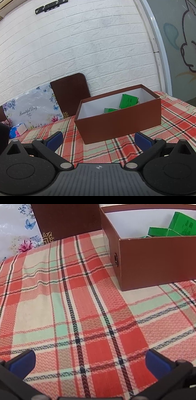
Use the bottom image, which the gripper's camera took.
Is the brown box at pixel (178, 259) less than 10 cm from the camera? No
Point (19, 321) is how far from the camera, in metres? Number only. 0.284
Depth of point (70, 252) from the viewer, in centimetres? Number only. 43.1
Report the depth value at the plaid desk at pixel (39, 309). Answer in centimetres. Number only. 29.8
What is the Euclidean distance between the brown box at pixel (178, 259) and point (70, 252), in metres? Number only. 0.275
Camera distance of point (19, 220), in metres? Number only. 0.448
